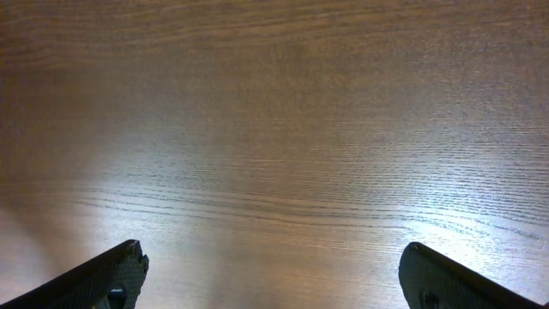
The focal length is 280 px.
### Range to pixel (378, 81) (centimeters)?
21.2

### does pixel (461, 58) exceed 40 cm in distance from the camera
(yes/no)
no

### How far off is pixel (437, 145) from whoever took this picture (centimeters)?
22.1

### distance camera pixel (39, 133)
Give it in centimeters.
30.7

